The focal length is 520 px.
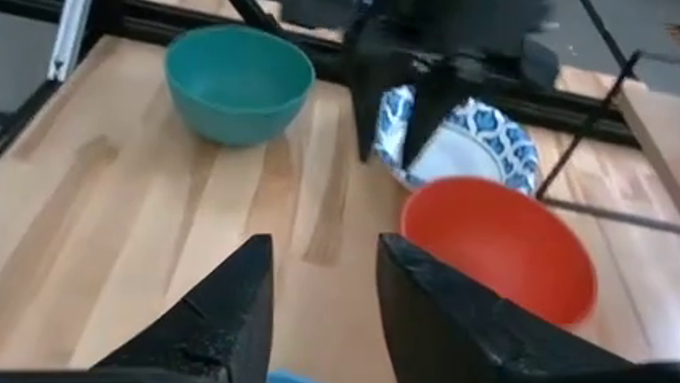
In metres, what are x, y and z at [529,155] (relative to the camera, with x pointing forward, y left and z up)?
(0.555, -0.192, 0.038)

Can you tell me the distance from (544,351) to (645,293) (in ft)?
1.71

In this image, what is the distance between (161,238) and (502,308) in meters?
0.39

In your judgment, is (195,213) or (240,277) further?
(195,213)

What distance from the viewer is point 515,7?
0.918 ft

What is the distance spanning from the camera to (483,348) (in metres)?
0.07

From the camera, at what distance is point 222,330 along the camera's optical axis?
0.07 m

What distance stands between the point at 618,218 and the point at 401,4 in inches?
15.84

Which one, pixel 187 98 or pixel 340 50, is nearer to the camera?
pixel 187 98

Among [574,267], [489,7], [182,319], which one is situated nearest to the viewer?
[182,319]

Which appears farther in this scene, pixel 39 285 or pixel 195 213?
pixel 195 213

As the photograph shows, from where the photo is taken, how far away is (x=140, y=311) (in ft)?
1.24

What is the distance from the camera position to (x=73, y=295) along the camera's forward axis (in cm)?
37.2

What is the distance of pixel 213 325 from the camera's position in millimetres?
66

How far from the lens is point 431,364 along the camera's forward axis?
81mm

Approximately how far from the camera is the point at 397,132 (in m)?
0.58

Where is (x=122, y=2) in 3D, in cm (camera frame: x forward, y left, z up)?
(62.6, 27.4, 23.9)

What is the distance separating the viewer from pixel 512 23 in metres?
0.28

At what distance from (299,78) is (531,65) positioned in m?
0.26

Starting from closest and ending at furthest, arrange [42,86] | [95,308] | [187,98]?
[95,308] → [187,98] → [42,86]

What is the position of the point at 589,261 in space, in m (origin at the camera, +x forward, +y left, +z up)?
(0.415, -0.186, -0.052)

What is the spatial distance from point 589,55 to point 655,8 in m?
1.13

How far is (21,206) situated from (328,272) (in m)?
0.27
